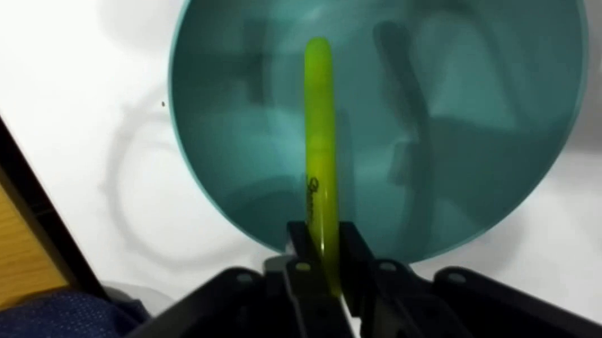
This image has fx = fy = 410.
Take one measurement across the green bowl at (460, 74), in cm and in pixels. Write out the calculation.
Real size ~ 17.3 cm
Opposite edges: (176, 130), (570, 130)
Size in the image = 570 - 176 = 394 px
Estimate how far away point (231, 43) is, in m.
0.21
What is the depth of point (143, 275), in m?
0.33
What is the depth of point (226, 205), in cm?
21.6
